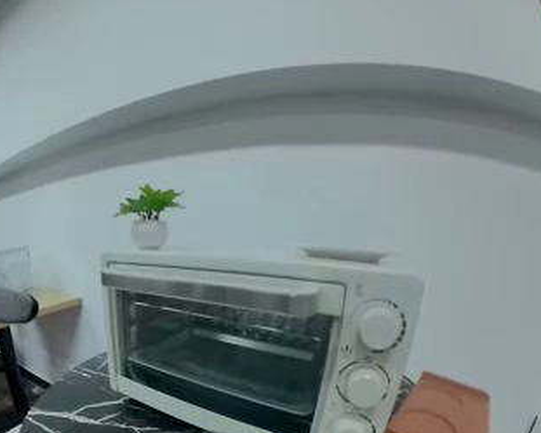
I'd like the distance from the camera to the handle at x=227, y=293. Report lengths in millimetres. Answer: Approx. 240 millimetres.
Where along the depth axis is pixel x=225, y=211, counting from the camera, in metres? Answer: Approx. 0.876 metres.
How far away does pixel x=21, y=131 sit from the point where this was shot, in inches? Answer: Approx. 40.1 inches.
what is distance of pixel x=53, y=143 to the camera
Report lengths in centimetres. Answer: Approx. 101.3 centimetres.
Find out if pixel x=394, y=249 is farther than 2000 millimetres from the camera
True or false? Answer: False.
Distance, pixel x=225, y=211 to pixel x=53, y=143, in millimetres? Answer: Approx. 931 millimetres.
